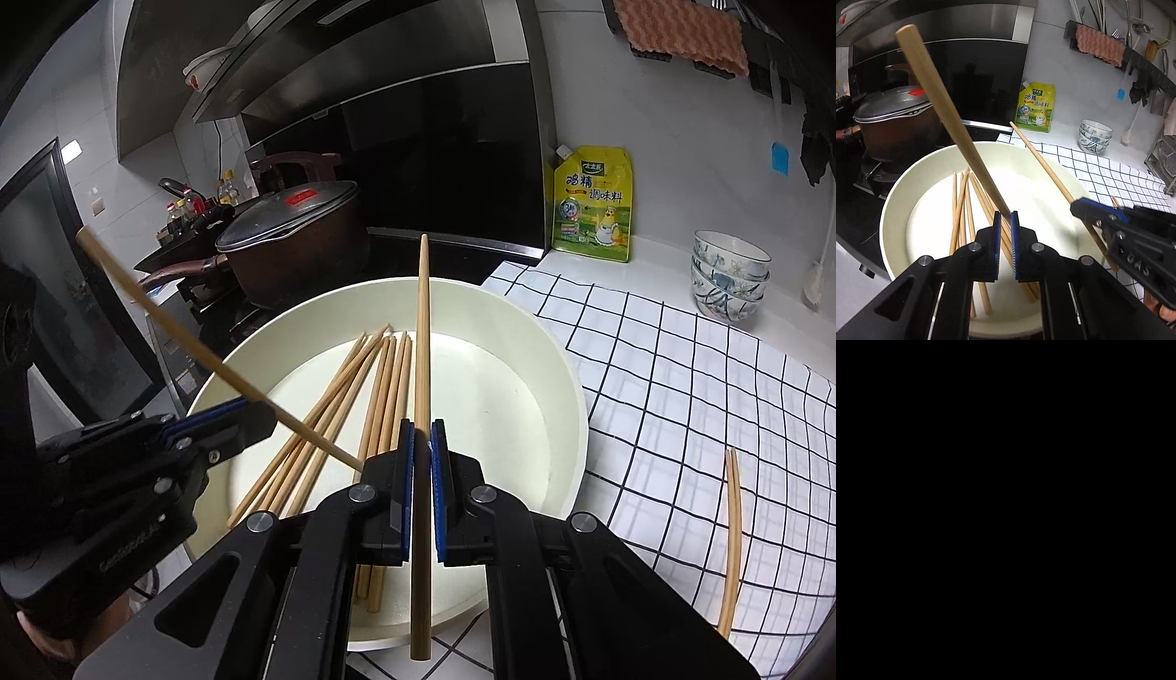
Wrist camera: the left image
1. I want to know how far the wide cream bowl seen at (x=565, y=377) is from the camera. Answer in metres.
0.183
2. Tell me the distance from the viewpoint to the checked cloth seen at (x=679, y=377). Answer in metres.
0.240
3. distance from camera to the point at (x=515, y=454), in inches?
8.2
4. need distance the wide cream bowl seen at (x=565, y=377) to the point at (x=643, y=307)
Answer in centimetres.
21.9
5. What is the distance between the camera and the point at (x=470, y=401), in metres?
0.249
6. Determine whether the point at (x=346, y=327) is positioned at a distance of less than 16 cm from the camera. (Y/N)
N
